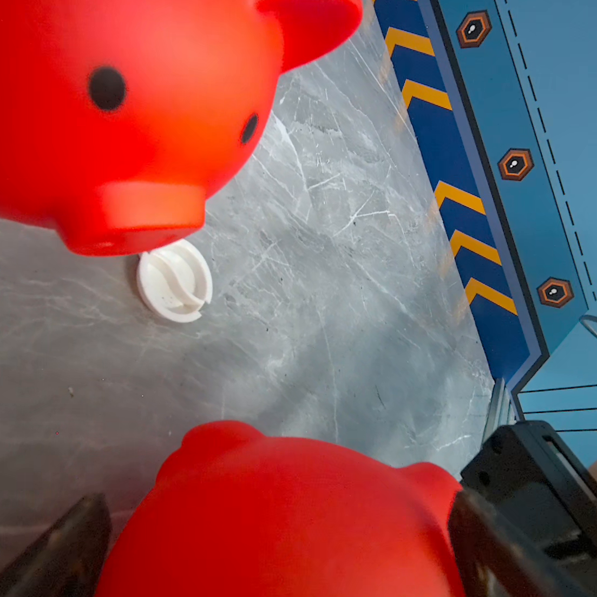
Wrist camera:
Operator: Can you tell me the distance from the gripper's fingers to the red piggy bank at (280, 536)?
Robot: 23 mm
